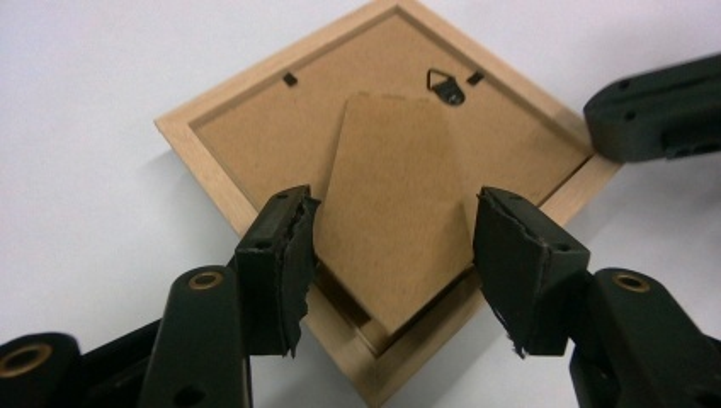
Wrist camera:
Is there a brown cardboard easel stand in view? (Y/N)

Y

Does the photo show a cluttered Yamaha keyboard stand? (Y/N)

N

